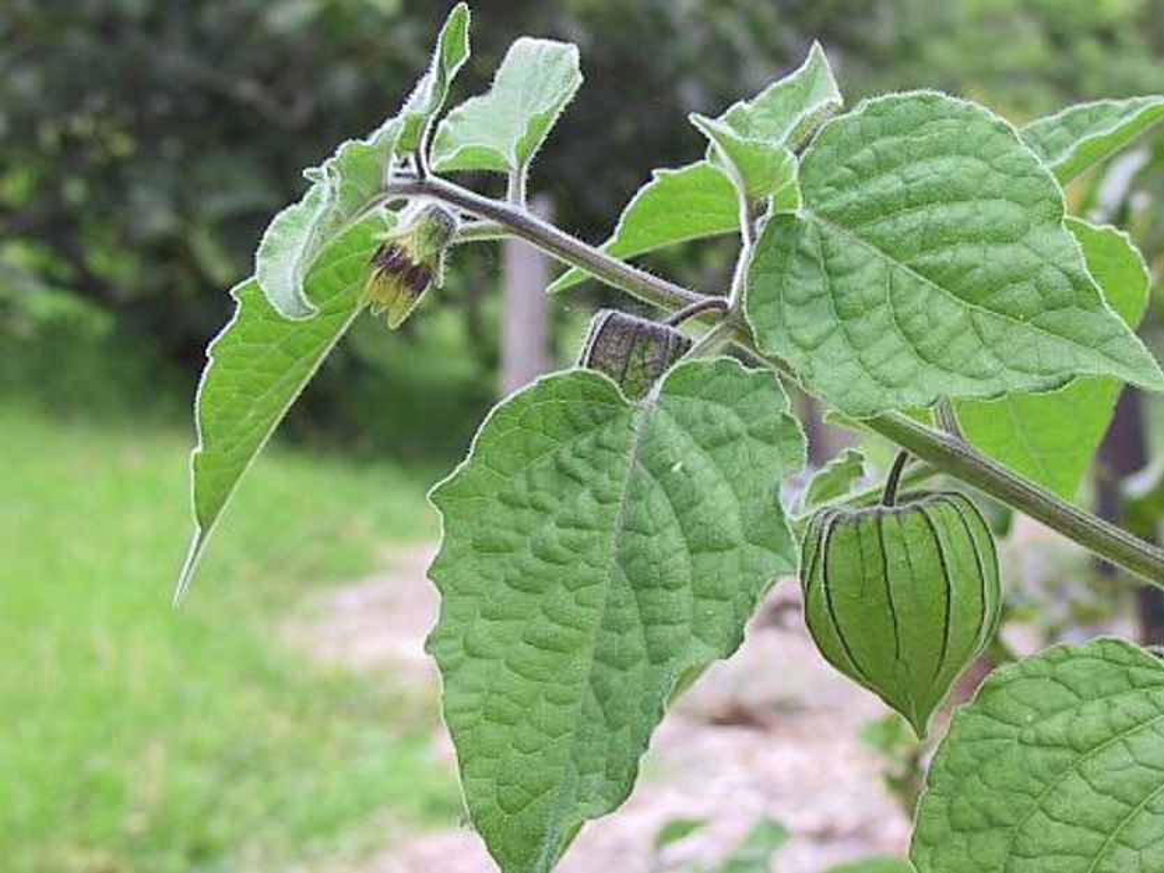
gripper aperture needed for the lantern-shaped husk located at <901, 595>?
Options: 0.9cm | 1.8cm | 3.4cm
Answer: 3.4cm
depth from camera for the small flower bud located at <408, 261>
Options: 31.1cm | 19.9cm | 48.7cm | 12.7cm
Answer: 48.7cm
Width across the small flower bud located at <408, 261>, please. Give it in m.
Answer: 0.012m
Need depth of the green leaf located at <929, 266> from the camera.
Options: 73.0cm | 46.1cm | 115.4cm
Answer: 46.1cm
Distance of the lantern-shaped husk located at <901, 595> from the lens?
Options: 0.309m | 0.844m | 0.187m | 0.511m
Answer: 0.511m
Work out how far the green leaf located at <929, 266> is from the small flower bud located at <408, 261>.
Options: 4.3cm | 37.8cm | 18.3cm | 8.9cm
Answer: 8.9cm
